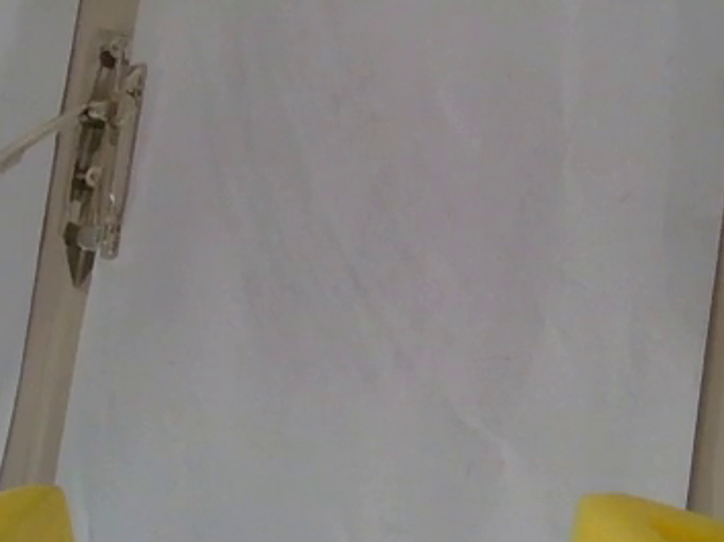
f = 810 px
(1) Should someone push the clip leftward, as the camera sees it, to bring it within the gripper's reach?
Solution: no
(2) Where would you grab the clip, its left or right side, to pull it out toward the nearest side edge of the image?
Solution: left
